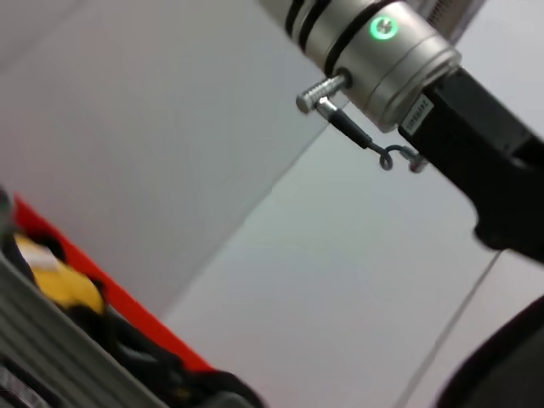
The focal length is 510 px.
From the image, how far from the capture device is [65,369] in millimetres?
357

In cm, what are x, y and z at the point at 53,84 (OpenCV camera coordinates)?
(-25.9, -14.0, 59.9)

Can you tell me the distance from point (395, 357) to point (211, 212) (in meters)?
0.35

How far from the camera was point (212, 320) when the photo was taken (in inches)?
29.03

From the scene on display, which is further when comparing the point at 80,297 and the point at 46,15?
the point at 46,15

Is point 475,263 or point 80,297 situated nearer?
point 80,297

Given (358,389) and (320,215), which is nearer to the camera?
(358,389)

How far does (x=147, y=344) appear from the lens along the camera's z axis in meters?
0.57

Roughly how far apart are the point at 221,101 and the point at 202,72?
0.165ft

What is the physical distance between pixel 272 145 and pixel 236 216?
125 mm

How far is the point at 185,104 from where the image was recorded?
706mm

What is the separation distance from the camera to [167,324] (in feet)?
2.53

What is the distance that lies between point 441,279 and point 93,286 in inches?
14.93

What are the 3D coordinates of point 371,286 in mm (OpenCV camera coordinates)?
(117, 102, 645)

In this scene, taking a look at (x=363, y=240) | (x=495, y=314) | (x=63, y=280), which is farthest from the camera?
(x=363, y=240)

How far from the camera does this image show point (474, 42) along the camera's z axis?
2.650 feet

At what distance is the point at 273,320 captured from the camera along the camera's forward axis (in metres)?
0.69

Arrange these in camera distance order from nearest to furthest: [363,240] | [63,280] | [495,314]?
[63,280] < [495,314] < [363,240]

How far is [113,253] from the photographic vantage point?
70.6 cm

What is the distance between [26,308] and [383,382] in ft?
1.22

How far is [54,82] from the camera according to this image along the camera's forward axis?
599mm

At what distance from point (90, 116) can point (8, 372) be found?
362mm

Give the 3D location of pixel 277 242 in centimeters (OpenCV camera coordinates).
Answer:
(0.0, 5.5, 76.7)
